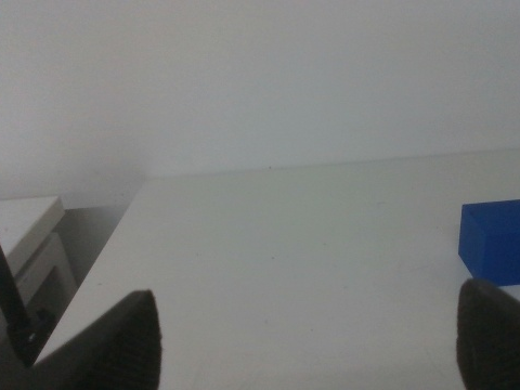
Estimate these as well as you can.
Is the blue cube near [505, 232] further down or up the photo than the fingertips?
Up
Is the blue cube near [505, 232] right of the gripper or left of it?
Right
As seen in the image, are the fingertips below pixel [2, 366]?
No
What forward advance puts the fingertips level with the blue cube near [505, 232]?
236 millimeters
